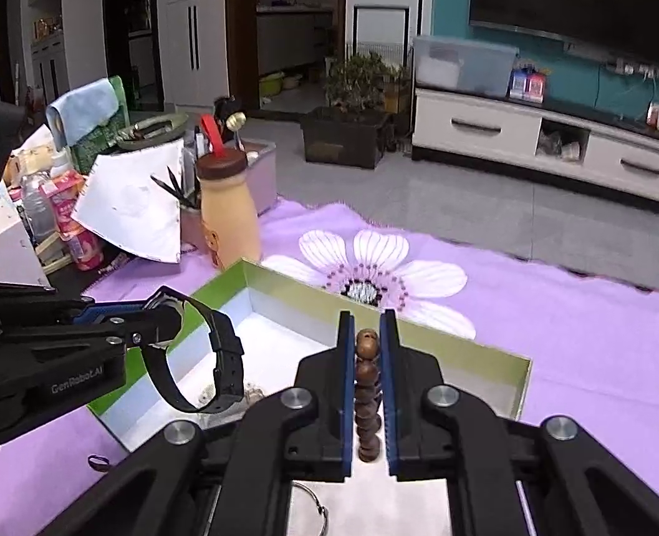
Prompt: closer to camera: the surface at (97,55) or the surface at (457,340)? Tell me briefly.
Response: The surface at (457,340), by the look of it.

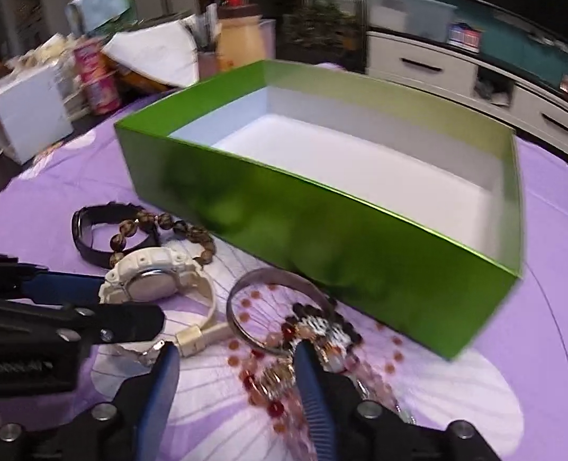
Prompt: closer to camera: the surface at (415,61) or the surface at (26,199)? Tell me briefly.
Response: The surface at (26,199), by the look of it.

